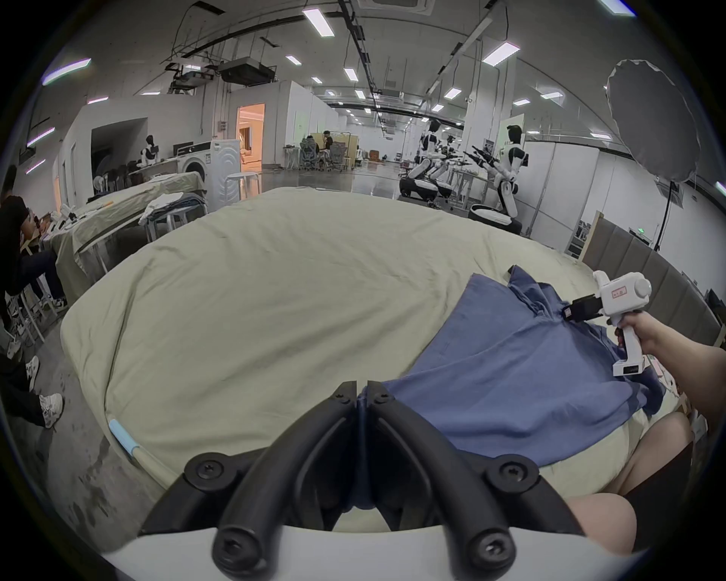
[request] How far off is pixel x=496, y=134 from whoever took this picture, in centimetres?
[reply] That's 406.2 centimetres.
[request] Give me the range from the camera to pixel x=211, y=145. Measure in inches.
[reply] It's roughly 59.4 inches from the lens.
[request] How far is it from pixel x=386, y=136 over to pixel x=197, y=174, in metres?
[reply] Roughly 7.300 metres in a straight line.
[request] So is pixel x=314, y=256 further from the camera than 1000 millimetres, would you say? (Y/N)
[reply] N
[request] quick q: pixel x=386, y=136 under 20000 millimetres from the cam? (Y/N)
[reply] Y
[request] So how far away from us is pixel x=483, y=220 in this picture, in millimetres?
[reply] It's roughly 2324 millimetres from the lens.
